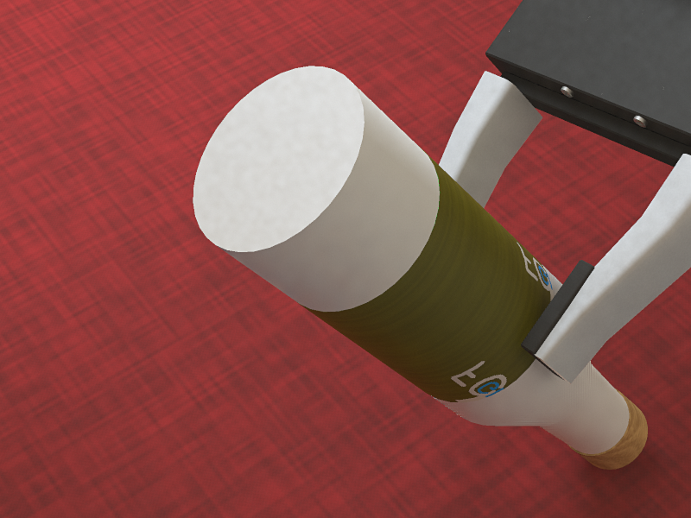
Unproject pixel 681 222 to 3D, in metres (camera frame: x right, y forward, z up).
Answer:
(0.105, 0.396, 0.011)

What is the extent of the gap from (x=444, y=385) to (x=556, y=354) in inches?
1.49

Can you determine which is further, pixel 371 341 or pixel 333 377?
pixel 333 377

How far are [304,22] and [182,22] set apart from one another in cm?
6.9

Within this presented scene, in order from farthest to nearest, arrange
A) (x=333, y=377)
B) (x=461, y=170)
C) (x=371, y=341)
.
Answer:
(x=333, y=377), (x=461, y=170), (x=371, y=341)

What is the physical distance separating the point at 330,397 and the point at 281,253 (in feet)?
0.706

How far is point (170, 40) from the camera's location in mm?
709

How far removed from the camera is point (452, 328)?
38.7cm

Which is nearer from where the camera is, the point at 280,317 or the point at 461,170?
the point at 461,170

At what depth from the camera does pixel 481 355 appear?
15.82 inches

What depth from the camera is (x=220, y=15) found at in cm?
72.1

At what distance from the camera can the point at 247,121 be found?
37.1 cm

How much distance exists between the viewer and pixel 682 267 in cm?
40.9

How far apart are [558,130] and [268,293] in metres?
0.178

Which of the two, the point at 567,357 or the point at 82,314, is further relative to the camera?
the point at 82,314

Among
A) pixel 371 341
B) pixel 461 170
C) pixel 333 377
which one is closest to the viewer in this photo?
pixel 371 341

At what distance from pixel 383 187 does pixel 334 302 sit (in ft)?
0.132

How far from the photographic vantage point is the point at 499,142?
1.537 ft

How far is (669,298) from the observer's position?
0.578m

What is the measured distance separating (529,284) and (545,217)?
8.24 inches

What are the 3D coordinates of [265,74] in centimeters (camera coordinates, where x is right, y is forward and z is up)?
(-4.3, 68.7, 10.0)

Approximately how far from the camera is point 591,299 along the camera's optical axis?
1.319 ft

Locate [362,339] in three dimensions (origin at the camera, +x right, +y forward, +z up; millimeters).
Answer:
(5, 391, -25)
